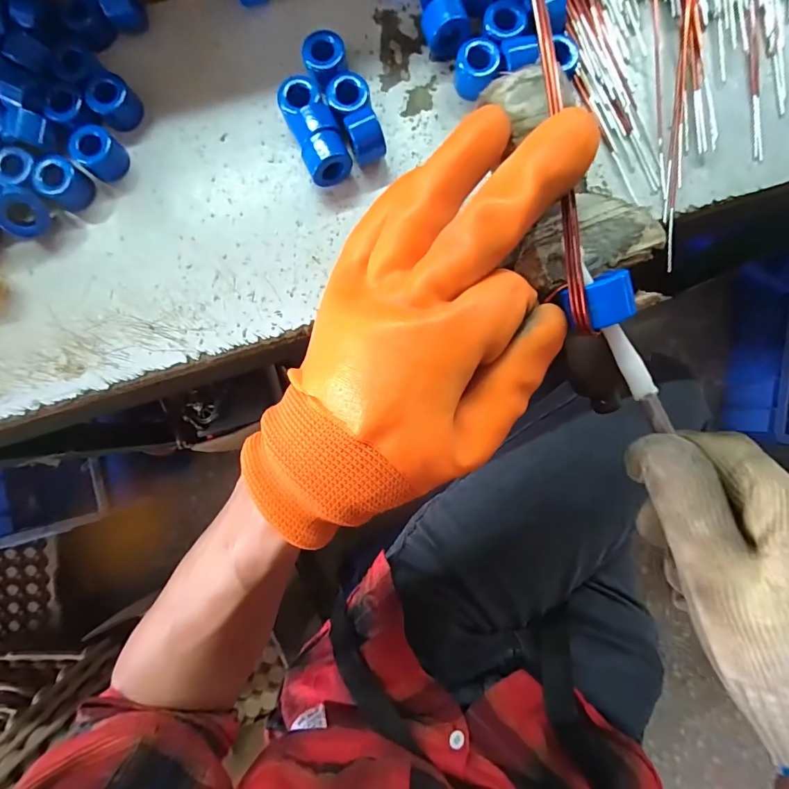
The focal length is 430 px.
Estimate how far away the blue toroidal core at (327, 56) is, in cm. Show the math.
Opposite edges: (309, 34), (339, 73)
Actual size ≈ 3.2 cm
Size in the image = √((339 − 309)² + (73 − 34)²) = 49 px
Distance = focal length × actual size ÷ size in the image = 430 × 3.2 ÷ 49 = 28.1 cm
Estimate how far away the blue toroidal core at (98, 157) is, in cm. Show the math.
Opposite edges: (71, 133), (127, 173)
Actual size ≈ 4.4 cm
Size in the image = √((127 − 71)² + (173 − 133)²) = 69 px
Distance = focal length × actual size ÷ size in the image = 430 × 4.4 ÷ 69 = 27.4 cm
